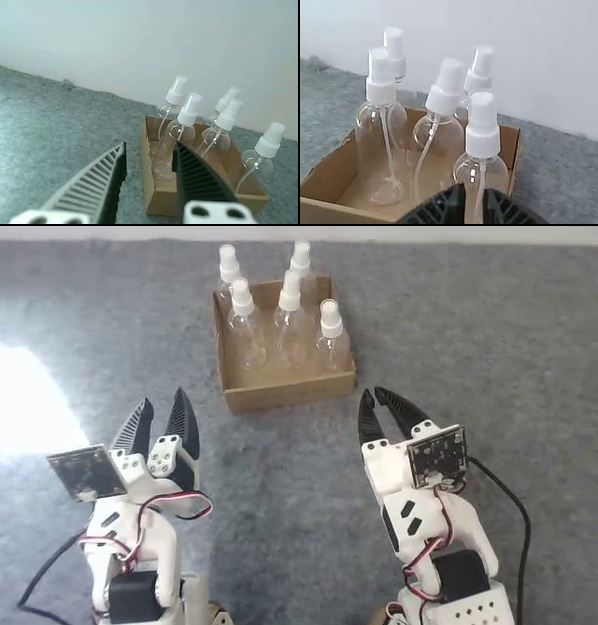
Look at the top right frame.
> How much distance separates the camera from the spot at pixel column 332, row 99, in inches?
20.5 inches.
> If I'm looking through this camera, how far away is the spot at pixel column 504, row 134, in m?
0.388 metres.
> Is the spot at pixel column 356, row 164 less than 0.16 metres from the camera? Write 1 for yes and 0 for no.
0
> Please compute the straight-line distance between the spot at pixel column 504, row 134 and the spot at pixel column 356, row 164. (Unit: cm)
Best guess: 15.1 centimetres.
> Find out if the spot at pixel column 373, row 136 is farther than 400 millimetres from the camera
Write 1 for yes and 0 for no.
0
